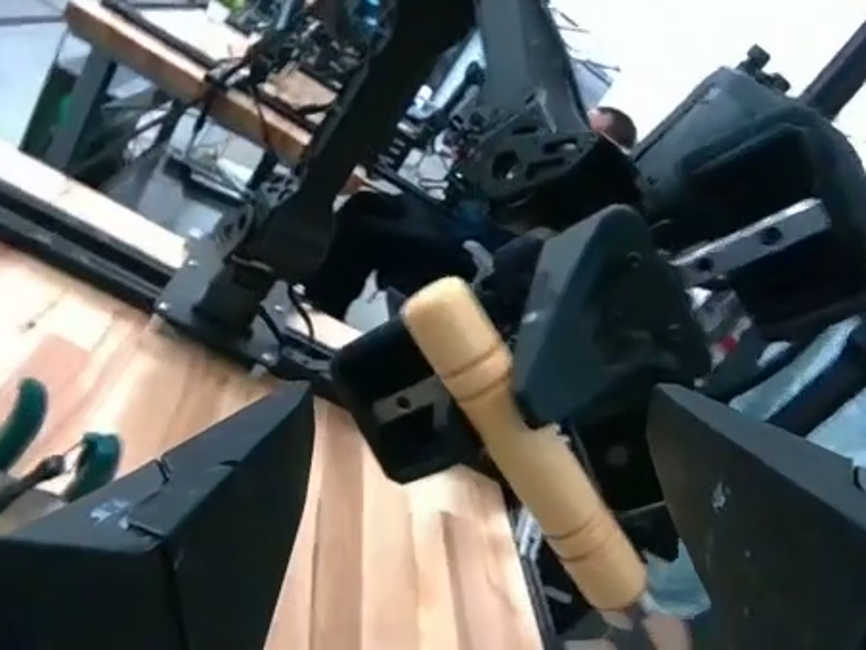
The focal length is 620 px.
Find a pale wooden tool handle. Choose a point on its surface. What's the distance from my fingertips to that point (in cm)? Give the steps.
Where the fingertips would meet: at (480, 419), depth ≈ 11.0 cm
Pale wooden tool handle: at (459, 341), depth ≈ 15.2 cm
Ahead = object depth − fingertip depth = 15.2 − 11.0 = 4.2 cm
Right of the fingertips ≈ -0.1 cm
Down from the fingertips ≈ -1.2 cm
Total distance = √(ahead² + right² + down²) = √(4.2² + (-0.1)² + (-1.2)²) = 4.4 cm
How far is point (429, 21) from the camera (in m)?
0.491
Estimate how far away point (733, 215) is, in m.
0.201
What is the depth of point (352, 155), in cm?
55.3
